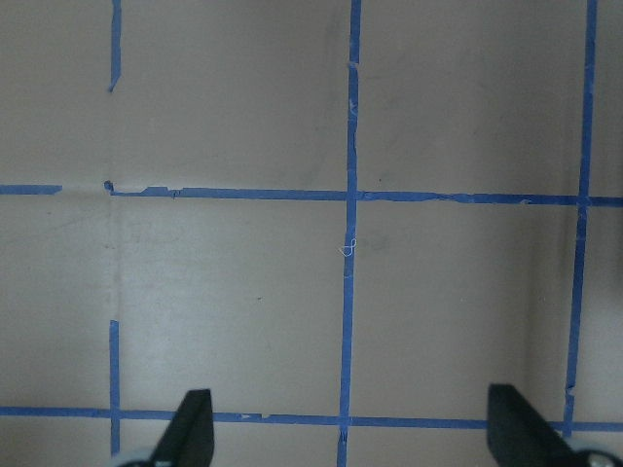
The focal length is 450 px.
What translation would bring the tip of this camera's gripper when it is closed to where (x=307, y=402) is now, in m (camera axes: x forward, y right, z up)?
(0.323, -0.019, -0.123)

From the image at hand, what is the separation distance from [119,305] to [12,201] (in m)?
0.156

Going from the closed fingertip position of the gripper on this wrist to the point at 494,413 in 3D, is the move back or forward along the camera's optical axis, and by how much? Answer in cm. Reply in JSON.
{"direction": "back", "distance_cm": 2.0}

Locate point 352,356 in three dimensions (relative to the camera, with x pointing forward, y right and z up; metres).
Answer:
(0.480, 0.042, -0.130)

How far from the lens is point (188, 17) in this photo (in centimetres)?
46.0

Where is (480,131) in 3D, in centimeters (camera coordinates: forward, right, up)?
(46.4, 17.1, 10.4)

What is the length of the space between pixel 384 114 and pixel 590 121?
0.211m

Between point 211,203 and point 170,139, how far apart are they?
78 mm

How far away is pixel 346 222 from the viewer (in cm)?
47.1

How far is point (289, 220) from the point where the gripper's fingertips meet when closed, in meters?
0.322

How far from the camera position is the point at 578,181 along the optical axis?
1.529 feet

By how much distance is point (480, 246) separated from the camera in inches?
18.56

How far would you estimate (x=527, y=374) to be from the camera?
0.479 metres

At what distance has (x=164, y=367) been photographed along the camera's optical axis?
0.483 m

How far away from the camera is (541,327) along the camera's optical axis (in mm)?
476

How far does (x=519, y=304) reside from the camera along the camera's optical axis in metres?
0.475

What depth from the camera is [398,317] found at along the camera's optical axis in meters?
0.477

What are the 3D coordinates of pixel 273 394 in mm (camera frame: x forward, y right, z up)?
(483, -43, -172)

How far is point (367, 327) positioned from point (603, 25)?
1.283ft

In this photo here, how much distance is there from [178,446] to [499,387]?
0.310 feet

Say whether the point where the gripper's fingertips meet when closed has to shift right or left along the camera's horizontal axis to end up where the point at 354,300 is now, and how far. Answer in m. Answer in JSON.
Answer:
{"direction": "right", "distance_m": 0.032}

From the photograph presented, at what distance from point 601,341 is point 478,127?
26.0cm
